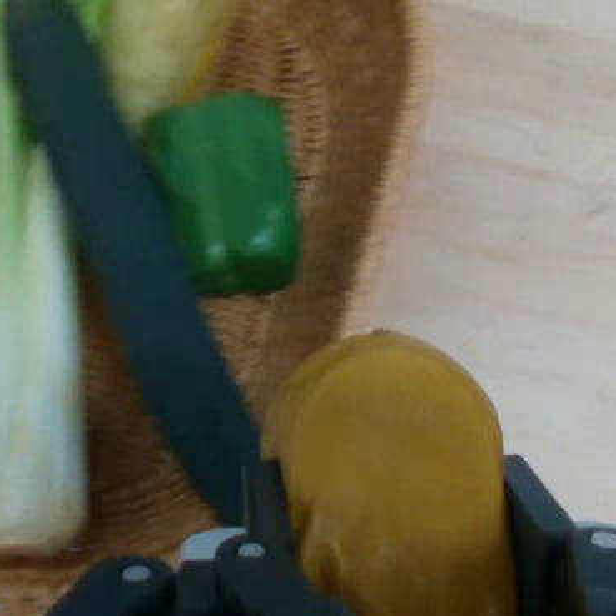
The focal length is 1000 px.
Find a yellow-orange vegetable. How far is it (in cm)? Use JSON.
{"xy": [398, 501], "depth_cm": 16.8}
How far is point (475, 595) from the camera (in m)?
0.163
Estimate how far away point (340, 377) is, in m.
0.184
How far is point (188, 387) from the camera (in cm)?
38.2
